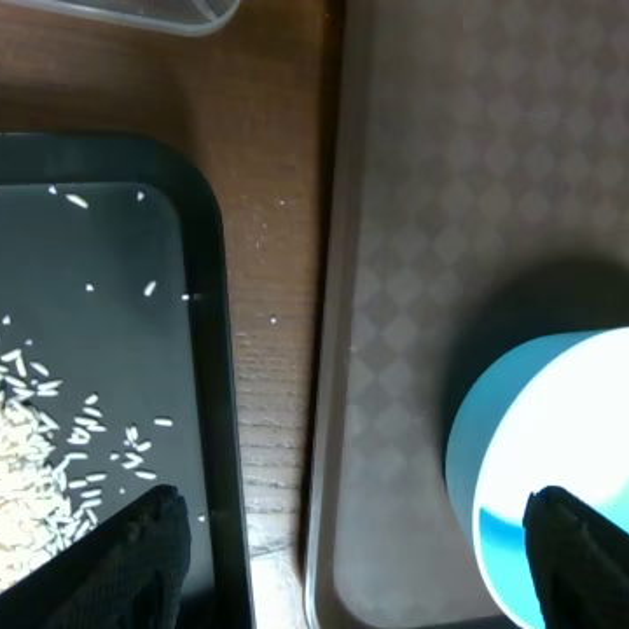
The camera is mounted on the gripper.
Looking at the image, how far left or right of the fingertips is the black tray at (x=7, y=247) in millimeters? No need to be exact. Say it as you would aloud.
Left: one hundred six millimetres.

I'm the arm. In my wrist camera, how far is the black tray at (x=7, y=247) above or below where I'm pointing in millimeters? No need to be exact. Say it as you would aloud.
Up: fifteen millimetres.

